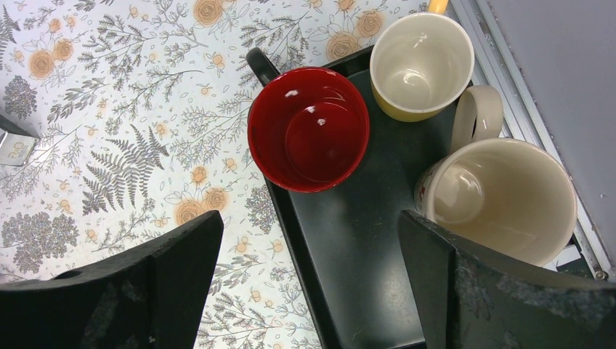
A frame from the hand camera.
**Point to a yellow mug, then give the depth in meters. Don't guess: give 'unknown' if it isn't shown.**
(421, 65), 0.326 m

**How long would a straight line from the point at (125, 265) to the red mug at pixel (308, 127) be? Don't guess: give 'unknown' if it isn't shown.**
0.298 m

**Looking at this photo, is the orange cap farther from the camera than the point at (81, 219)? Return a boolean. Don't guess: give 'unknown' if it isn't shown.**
unknown

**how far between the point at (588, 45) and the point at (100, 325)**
0.408 m

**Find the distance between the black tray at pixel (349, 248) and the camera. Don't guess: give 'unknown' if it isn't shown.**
0.367 m

